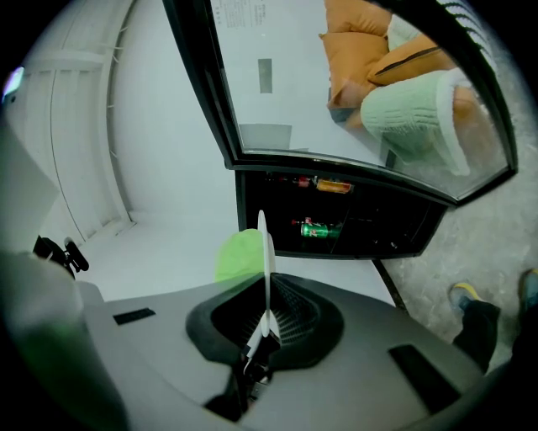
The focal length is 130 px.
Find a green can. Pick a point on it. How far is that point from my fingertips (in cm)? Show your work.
Where the fingertips would meet: at (261, 273), depth ≈ 10.7 cm
Green can: at (308, 229), depth ≈ 54.5 cm
Ahead = object depth - fingertip depth = 54.5 - 10.7 = 43.8 cm
Right of the fingertips ≈ 18.0 cm
Down from the fingertips ≈ 1.5 cm
Distance = √(ahead² + right² + down²) = √(43.8² + 18.0² + 1.5²) = 47.4 cm
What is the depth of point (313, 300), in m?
0.065
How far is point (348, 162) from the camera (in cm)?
28.6
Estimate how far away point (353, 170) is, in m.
0.290
